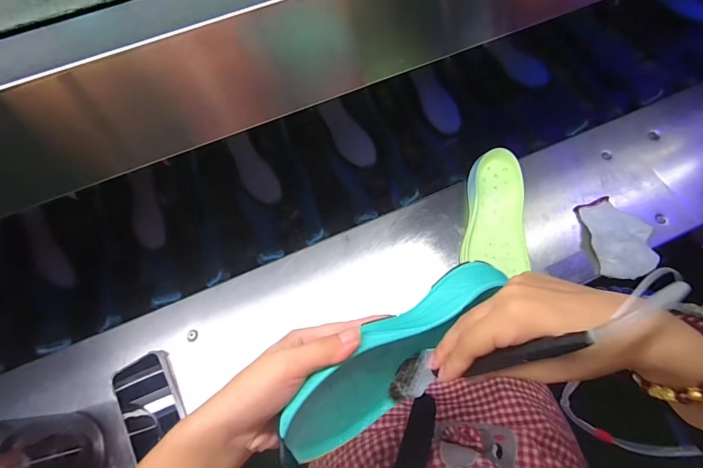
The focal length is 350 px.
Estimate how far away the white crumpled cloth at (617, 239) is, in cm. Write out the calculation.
Edge pixels: (574, 208), (657, 267)
True span ~ 16.6 cm
Span in the image = sqrt((657 - 574)**2 + (267 - 208)**2) = 102 px
Distance = focal length * true span / span in the image = 350 * 16.6 / 102 = 57.0 cm
